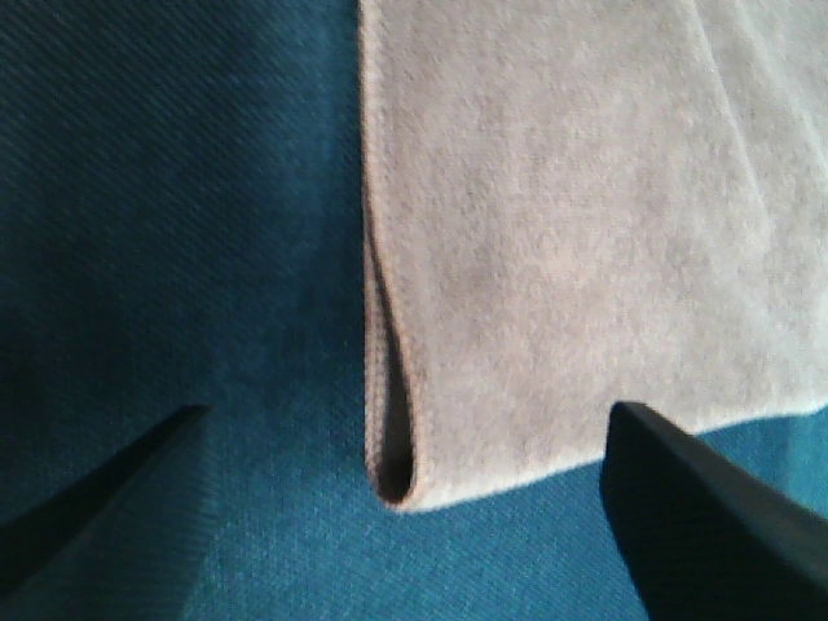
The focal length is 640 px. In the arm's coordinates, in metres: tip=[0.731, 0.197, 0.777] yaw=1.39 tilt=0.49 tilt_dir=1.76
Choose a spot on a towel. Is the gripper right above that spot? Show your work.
Towel: pixel (597, 174)
Going straight down, the gripper lands at: (339, 387)
Gap right in the image: about 0.075 m
Gap up in the image: about 0.050 m
Image right, in the arm's axes = (cos(yaw), sin(yaw)) = (cos(1.39), sin(1.39)) = (0.180, 0.984)
Image up, in the arm's axes = (-sin(yaw), cos(yaw)) = (-0.984, 0.180)
Move = gap right * image right + gap up * image up = 0.075 * (0.180, 0.984) + 0.050 * (-0.984, 0.180) = (-0.036, 0.083) m
New position = tip + move = (0.731, 0.197) + (-0.036, 0.083) = (0.695, 0.280) m
Distance to move = sqrt((-0.036)^2 + 0.083^2) = 0.090 m
Lined up (within 0.02 m)? 0.090 >= 0.02, so no
